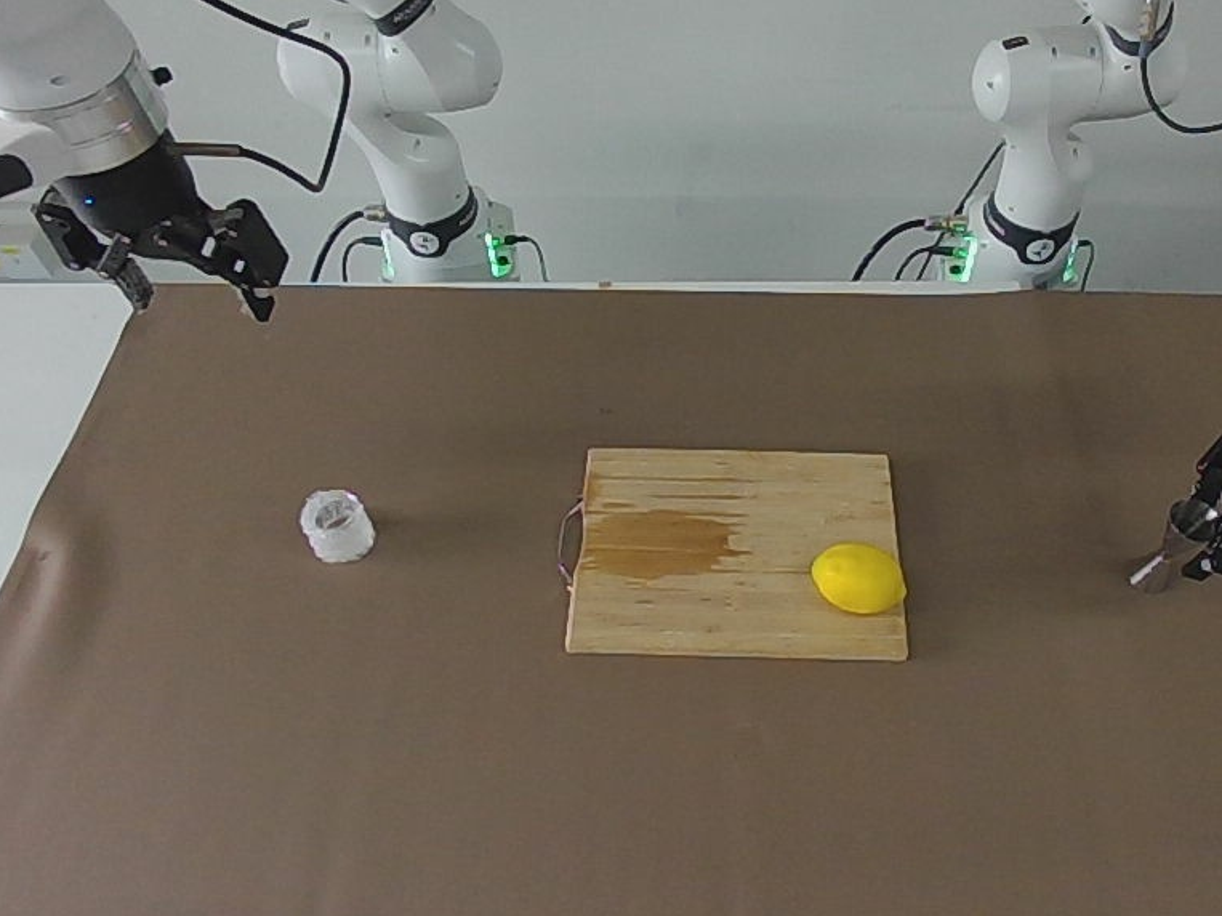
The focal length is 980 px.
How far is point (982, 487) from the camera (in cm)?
107.7
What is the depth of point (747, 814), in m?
0.87
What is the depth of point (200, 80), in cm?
168.4
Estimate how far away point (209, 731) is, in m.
0.90
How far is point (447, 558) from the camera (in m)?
1.01
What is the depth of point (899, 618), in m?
0.96
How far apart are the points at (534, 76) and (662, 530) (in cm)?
103.1
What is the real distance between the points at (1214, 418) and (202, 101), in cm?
167.7
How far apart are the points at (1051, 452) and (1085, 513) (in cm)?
8.6
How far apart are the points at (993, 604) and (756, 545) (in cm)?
24.6
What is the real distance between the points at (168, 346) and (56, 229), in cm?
57.2
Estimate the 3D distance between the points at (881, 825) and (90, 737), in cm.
72.2
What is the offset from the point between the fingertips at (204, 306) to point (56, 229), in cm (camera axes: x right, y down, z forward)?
-5.7, -3.8, -8.0
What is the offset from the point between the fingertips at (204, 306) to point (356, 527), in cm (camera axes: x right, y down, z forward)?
1.9, 17.9, 26.1
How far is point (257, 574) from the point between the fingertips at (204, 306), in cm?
35.9
